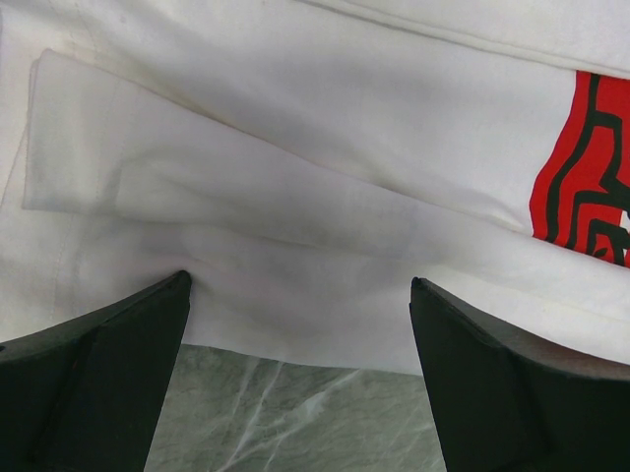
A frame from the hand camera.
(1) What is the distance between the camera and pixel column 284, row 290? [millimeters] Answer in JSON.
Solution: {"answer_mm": 169}
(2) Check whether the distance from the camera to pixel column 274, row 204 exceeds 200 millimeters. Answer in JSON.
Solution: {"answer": false}
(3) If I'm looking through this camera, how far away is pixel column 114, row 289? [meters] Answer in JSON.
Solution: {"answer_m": 0.146}
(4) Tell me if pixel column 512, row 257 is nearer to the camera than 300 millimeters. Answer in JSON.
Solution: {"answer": true}
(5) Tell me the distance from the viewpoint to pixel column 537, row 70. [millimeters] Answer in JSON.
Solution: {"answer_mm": 167}
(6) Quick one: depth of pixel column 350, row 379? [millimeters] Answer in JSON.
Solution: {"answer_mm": 197}
